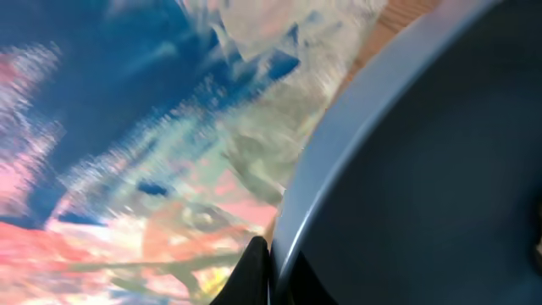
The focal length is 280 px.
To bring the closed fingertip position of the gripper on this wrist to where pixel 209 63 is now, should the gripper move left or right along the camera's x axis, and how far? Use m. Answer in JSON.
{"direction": "left", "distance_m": 0.101}

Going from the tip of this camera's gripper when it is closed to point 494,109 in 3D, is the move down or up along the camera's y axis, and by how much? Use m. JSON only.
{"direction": "up", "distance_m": 0.055}

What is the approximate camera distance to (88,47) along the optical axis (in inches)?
14.82

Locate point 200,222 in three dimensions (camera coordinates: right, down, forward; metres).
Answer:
(-0.178, 0.171, 0.673)

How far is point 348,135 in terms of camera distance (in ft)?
0.234

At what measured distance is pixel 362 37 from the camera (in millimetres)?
484

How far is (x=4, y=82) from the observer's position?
0.372m

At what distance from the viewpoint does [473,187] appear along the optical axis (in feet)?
0.490

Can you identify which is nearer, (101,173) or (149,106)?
(149,106)

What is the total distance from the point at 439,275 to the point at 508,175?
67mm

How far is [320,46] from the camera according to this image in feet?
1.565

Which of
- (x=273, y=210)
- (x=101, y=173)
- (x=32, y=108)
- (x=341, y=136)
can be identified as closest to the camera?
(x=341, y=136)

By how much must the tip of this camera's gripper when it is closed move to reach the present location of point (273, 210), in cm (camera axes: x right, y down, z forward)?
(0.1, 12.0, 63.3)

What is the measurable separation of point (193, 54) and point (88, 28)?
0.139 m

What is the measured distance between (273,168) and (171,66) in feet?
1.011

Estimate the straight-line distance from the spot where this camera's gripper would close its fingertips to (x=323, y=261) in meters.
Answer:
0.040

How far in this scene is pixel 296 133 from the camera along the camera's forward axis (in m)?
0.584

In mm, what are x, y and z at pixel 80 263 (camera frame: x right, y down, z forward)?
(-449, 259, 633)

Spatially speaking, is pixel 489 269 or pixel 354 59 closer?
pixel 489 269

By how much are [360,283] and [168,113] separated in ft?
1.382

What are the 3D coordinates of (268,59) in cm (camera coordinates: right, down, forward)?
(-0.9, -15.7, 46.6)

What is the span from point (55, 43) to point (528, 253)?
1.726ft

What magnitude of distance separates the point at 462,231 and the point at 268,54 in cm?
38.9

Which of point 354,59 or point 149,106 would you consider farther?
point 354,59

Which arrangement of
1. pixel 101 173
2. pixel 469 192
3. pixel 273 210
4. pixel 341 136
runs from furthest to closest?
pixel 273 210
pixel 101 173
pixel 469 192
pixel 341 136

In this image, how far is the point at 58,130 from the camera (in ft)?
1.403

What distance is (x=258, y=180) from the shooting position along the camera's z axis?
0.640 metres
